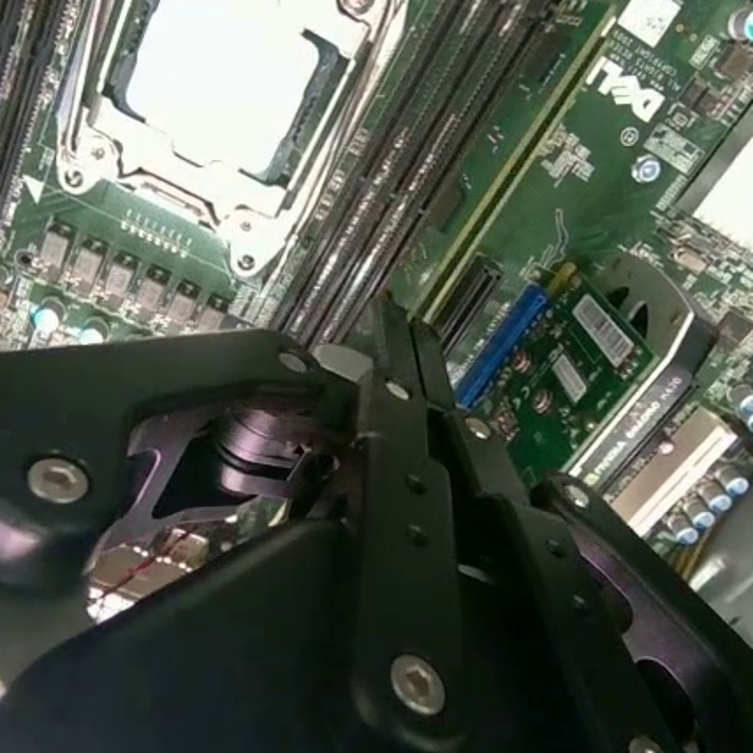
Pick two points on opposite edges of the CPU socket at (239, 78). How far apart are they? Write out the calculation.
Physical span ~ 7.4 cm
Endpoints: (102, 11), (353, 135)
Span in the image = sqrt((353 - 102)**2 + (135 - 11)**2) = 280 px
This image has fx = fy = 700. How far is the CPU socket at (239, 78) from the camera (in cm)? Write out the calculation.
Depth = focal length * physical span / span in the image = 700 * 7.4 / 280 = 18.5 cm
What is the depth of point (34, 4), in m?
0.18
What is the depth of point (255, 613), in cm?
7.1
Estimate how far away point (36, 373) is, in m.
0.08
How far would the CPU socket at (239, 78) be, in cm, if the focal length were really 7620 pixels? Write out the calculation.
Depth = focal length * physical span / span in the image = 7620 * 7.4 / 280 = 201.4 cm
